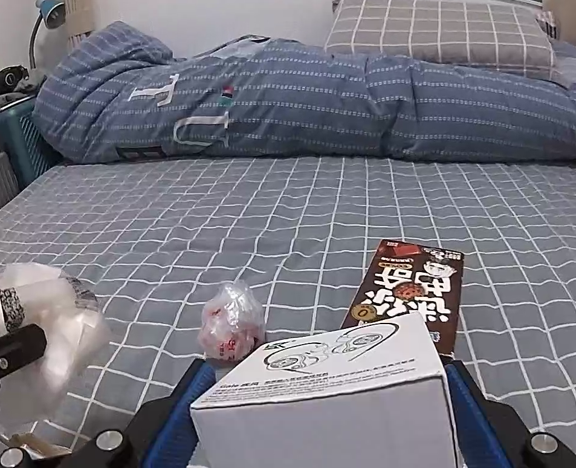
Question: Which of the two, the rolled blue quilt at (323, 102) or the white earphone box at (332, 417), is further from the camera? Reply in plain English.
Answer: I'd go with the rolled blue quilt.

Question: The spot at pixel (537, 124) is how far from the camera (cm)? A rough figure will do. Reply in plain English.
Answer: Looks like 66 centimeters.

Question: Along the viewing direction, how far away is the spot at pixel (187, 189) (cm)? A rough figure will do. Reply in plain English.
Answer: The depth is 72 centimeters.

Question: From the camera's point of view, is the checked pillow at (437, 35) more than 200 centimeters away? Yes or no?
Answer: No.

Question: farther from camera: the spot at pixel (289, 295) or the spot at pixel (387, 68)? Reply in plain English.
Answer: That would be the spot at pixel (387, 68).

Question: Which is closer to the camera if you compare the spot at pixel (21, 367) and the spot at pixel (167, 375)? Reply in plain English.
Answer: The spot at pixel (21, 367), I think.

